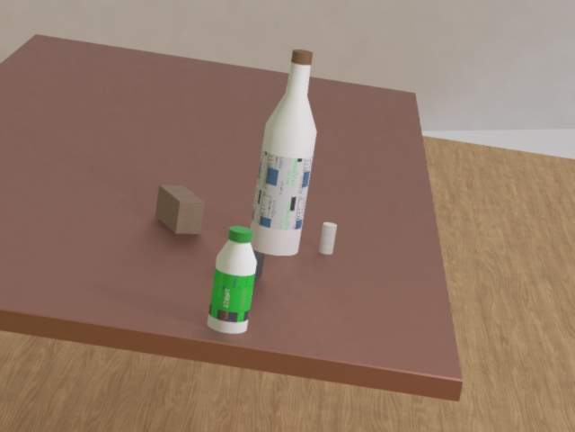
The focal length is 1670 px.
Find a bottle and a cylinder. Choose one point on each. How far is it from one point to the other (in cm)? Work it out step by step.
Bottle: pixel (285, 166), depth ≈ 244.1 cm
Cylinder: pixel (327, 238), depth ≈ 251.6 cm
Offset across the image ≈ 12.4 cm
Depth offset = 251.6 - 244.1 = 7.5 cm
Distance = √(offset across the image² + depth offset²) = √(12.4² + 7.5²) = 14.5 cm
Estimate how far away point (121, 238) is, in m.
2.446
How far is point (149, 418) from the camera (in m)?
3.647
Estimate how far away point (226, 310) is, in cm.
211.1
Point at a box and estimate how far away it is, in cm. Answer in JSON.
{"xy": [180, 209], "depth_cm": 249.7}
